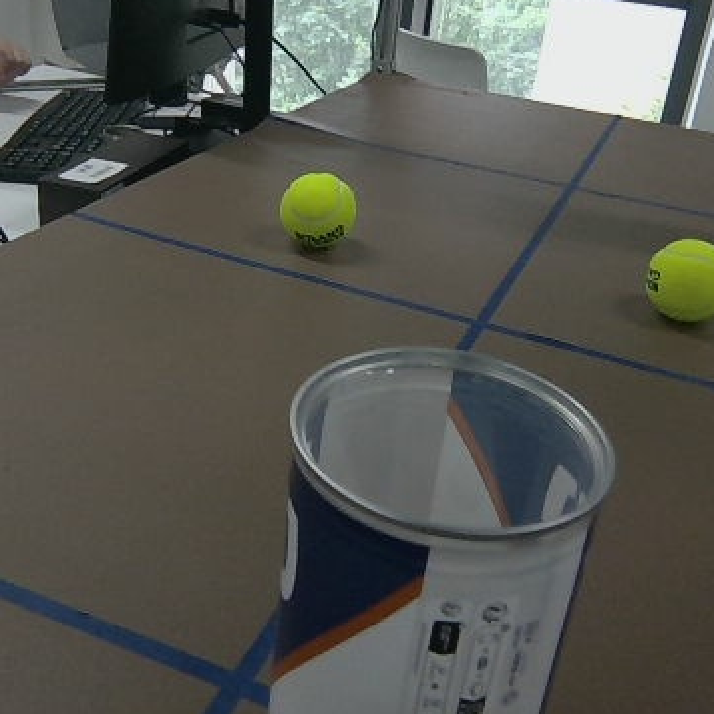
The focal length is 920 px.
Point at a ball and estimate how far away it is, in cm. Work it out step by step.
Pixel: (691, 271)
Edge pixels: (690, 239), (690, 321)
Apparent size = 321 - 239 = 82 px
Actual size ~ 6.8 cm
Depth = focal length * actual size / apparent size = 920 * 6.8 / 82 = 76.3 cm
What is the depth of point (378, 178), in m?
1.039
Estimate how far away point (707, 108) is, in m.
2.396
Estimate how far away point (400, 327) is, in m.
0.720
